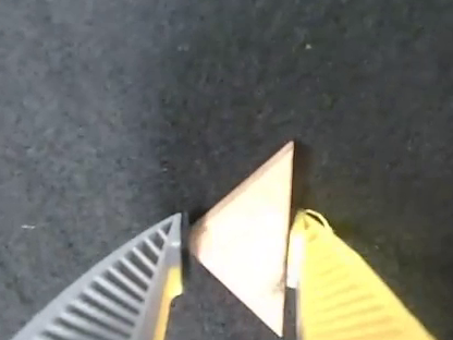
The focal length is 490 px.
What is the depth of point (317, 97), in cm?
10.9
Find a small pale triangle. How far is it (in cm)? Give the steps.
Pixel: (248, 231)
Edge pixels: (191, 232), (288, 239)
Apparent span = √((288 − 191)² + (239 − 232)²) = 97 px
True span ≈ 2.3 cm
Distance from the camera = focal length × true span / apparent span = 490 × 2.3 / 97 = 11.6 cm
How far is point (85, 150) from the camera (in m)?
0.119
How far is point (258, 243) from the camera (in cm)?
11.7
